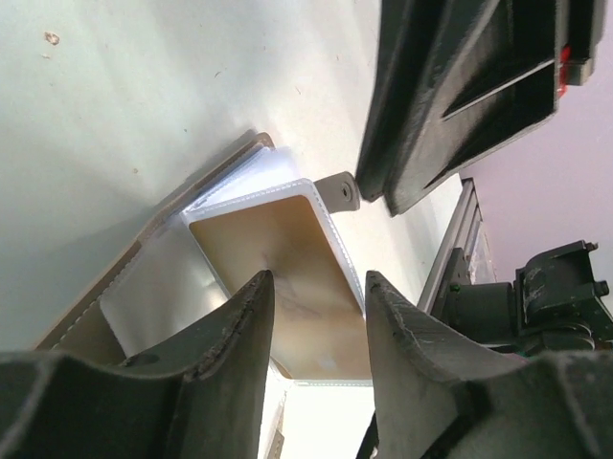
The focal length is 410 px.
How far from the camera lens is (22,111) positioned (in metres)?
0.12

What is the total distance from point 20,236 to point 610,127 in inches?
27.06

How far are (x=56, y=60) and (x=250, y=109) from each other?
94 millimetres

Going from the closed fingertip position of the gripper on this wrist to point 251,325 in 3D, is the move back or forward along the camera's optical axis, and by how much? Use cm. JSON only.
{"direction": "back", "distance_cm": 4.8}

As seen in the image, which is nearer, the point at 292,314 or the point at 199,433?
the point at 199,433

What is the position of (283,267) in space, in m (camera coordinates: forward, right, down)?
(0.148, -0.008, 0.014)

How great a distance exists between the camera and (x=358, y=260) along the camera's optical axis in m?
0.29

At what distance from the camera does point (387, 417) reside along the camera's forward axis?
0.09 metres

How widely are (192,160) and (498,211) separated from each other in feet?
2.06

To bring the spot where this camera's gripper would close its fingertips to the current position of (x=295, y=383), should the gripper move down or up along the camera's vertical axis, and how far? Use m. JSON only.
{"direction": "down", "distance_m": 0.055}

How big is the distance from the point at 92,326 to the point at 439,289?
0.36m

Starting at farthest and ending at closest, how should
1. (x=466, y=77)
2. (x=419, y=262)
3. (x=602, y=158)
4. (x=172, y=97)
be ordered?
(x=602, y=158), (x=419, y=262), (x=172, y=97), (x=466, y=77)

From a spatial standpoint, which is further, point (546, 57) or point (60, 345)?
point (546, 57)

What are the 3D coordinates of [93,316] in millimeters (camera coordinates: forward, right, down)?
(129, -66, 27)

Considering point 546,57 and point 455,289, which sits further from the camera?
point 455,289

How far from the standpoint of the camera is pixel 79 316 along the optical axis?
0.413 ft

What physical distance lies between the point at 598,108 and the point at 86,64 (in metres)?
0.64

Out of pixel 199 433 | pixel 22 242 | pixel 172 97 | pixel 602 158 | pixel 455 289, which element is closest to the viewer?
pixel 199 433

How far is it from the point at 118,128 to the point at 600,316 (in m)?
0.38

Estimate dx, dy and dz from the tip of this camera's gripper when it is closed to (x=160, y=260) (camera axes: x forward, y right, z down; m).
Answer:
(0.003, -0.058, -0.007)

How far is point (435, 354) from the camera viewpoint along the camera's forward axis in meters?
0.07

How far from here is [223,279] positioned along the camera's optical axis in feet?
0.55

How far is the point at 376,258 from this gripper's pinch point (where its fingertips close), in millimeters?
171

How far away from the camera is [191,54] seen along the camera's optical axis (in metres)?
0.18

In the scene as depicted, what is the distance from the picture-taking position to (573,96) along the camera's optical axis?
22.06 inches

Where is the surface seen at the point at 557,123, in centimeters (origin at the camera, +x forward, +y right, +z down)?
(58.4, 36.8, -15.5)

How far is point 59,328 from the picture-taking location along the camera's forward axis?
0.12 metres
